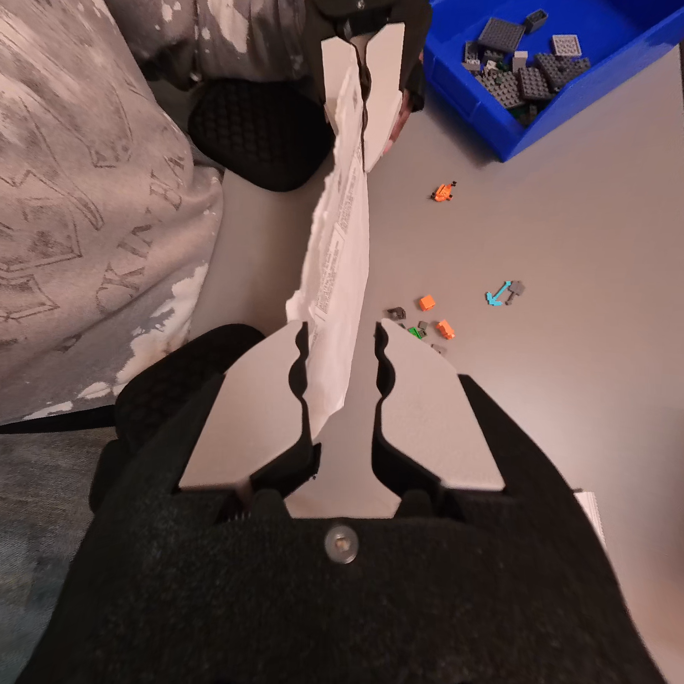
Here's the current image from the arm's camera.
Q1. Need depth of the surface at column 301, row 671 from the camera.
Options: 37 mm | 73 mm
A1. 37 mm

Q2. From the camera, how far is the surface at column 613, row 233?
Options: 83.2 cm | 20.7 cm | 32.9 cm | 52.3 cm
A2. 32.9 cm

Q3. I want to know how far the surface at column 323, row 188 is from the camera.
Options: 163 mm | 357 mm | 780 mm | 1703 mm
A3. 357 mm

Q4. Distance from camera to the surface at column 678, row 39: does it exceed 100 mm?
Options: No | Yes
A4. Yes

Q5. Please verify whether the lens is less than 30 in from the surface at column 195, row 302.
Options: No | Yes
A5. Yes

